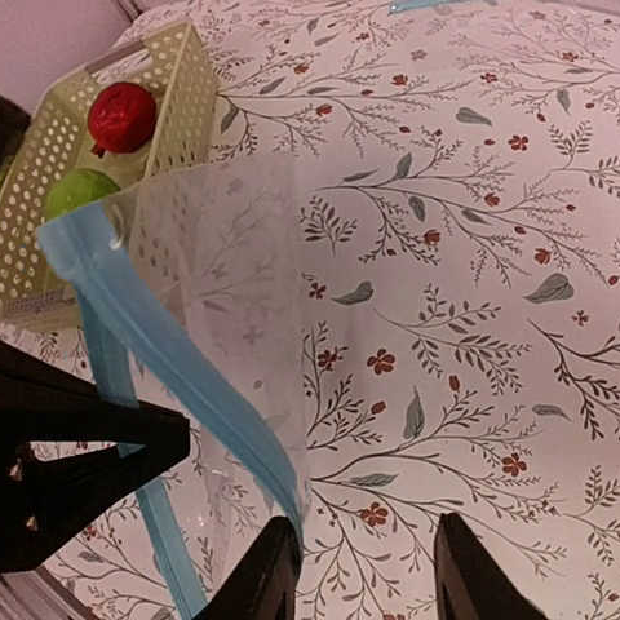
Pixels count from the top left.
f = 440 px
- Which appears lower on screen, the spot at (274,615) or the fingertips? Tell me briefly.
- The spot at (274,615) is lower in the photo.
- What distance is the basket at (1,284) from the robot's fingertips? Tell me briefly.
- The basket lies roughly 0.411m from the fingertips.
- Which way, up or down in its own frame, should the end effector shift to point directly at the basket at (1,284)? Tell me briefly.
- It's down.
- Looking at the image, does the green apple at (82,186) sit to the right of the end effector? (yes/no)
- no
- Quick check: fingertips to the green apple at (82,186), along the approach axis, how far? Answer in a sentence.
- Counting only the direction the gripper points, the green apple at (82,186) is ahead of the jaw tips by 0.259m.
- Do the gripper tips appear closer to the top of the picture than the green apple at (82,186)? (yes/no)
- No.
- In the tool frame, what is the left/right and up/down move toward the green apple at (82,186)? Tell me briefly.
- You'd move 0.229m left and 0.048m up.
